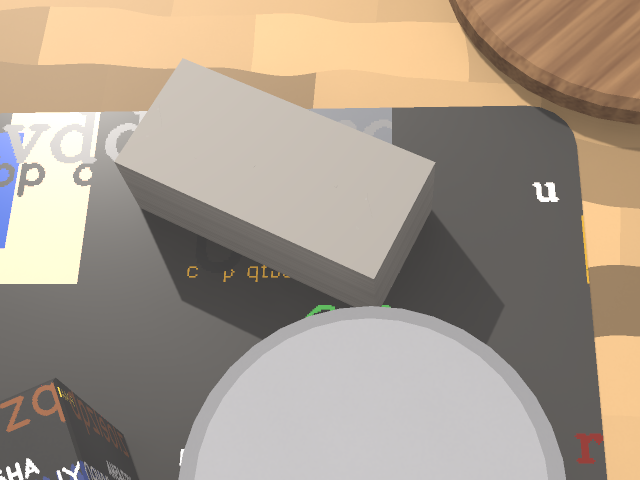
Point (506, 394) is at a depth of 18.4 cm.
The block at pixel (279, 184) sits 29.2 cm from the camera.
From the look of it, point (20, 459) is 23.0 cm from the camera.
Between point (194, 182) and point (314, 414), the object deeper in the scene is point (194, 182).
Point (451, 148) appears at a camera distance of 33.0 cm.
The vector from the block at pixel (279, 184) to point (314, 414) has a length of 11.9 cm.
Taking depth into account, point (20, 459) and point (194, 182) are 10.1 cm apart.
